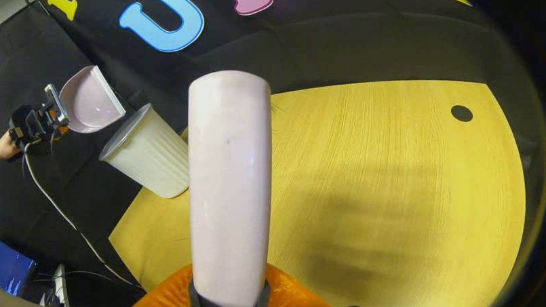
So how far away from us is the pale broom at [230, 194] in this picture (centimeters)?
Approx. 8.4 centimeters
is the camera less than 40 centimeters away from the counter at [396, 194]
Yes
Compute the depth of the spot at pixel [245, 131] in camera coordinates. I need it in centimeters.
Approx. 8.7 centimeters
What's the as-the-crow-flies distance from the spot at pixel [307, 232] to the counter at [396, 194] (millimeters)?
Approx. 160 millimeters
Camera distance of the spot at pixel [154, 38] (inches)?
Approx. 24.9 inches
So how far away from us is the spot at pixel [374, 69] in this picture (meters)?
Approx. 0.483 meters
